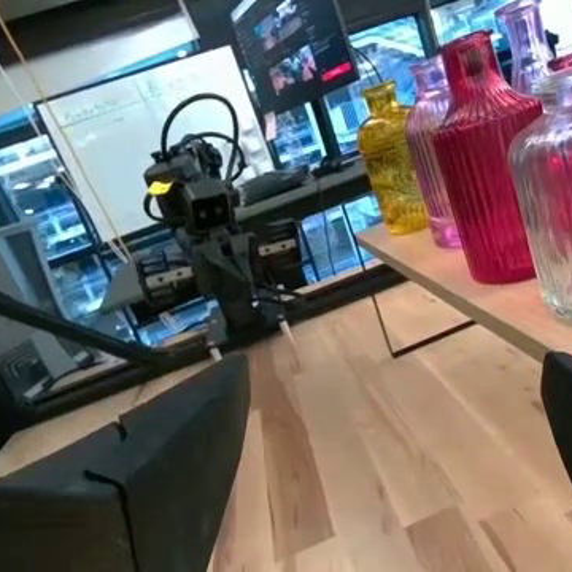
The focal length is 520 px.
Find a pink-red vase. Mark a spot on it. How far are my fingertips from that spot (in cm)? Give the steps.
Where the fingertips would meet: pixel (400, 373), depth ≈ 10.9 cm
Pink-red vase: pixel (426, 70), depth ≈ 37.7 cm
Ahead = object depth - fingertip depth = 37.7 - 10.9 = 26.8 cm
Right of the fingertips ≈ 4.5 cm
Down from the fingertips ≈ -17.6 cm
Total distance = √(ahead² + right² + down²) = √(26.8² + 4.5² + (-17.6)²) = 32.4 cm
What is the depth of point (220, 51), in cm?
320.5
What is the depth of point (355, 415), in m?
0.489
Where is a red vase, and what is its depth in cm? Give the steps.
Pixel: (493, 112)
Opposite edges: (481, 282), (491, 45)
Size in the image = √((491 - 481)² + (282 - 45)²) = 237 px
True size ≈ 12.5 cm
Distance from the camera = focal length · true size / size in the image = 520 · 12.5 / 237 = 27.4 cm
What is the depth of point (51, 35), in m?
3.089
